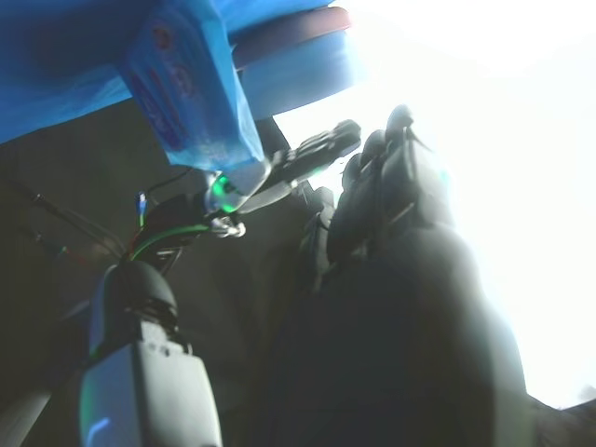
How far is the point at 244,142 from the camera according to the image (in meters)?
0.146

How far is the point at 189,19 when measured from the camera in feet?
0.408

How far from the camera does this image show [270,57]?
11.17 inches
